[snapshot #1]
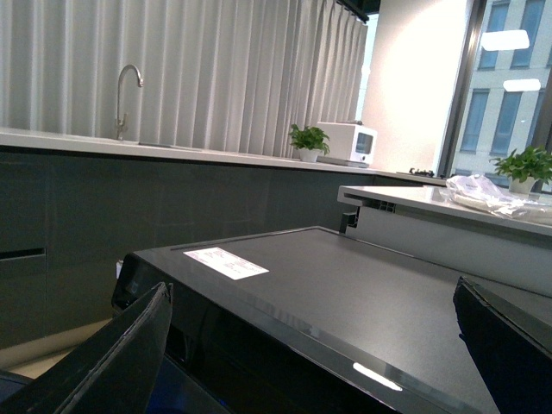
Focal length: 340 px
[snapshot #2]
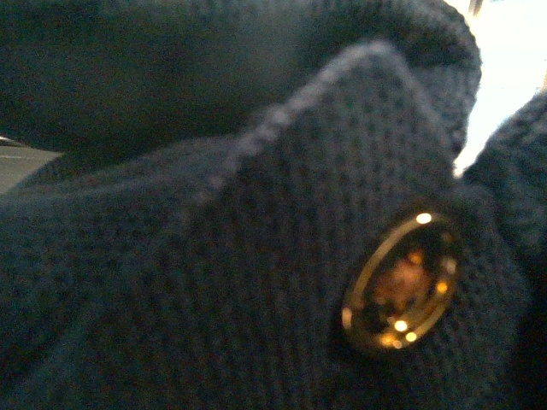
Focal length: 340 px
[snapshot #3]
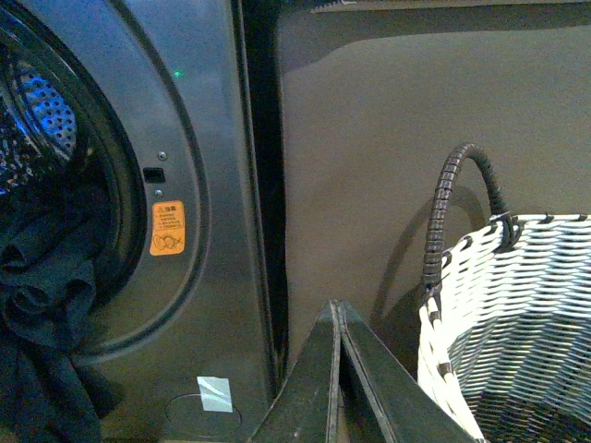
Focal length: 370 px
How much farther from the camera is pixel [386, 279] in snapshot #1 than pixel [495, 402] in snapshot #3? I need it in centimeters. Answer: 8.2 cm
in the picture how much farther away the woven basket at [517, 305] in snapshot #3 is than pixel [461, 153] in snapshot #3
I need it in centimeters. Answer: 13.5 cm
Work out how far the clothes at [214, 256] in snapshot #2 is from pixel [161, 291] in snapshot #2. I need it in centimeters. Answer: 0.9 cm
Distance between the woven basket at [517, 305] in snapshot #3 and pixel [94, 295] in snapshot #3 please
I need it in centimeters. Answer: 45.4 cm
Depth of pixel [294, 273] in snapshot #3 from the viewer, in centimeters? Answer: 41.6 cm
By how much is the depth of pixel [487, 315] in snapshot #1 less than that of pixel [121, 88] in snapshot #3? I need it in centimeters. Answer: 21.4 cm
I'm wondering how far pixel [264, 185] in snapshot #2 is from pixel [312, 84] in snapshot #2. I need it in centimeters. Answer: 1.8 cm
